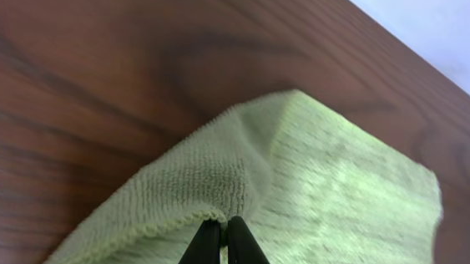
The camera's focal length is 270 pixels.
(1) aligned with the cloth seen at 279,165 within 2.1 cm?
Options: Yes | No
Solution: No
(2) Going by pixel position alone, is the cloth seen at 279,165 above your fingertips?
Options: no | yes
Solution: yes
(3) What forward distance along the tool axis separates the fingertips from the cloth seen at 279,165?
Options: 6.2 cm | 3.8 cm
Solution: 6.2 cm
